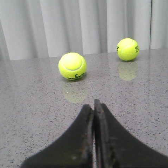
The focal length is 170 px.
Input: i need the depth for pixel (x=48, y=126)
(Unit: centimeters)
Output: 26.8 centimeters
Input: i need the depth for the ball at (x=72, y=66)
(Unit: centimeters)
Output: 39.7 centimeters
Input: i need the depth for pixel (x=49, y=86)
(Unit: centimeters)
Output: 41.0 centimeters
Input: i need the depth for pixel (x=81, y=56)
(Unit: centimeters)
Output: 41.8 centimeters
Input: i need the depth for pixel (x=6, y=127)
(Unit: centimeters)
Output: 28.1 centimeters
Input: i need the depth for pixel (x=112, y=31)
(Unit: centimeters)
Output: 61.6 centimeters
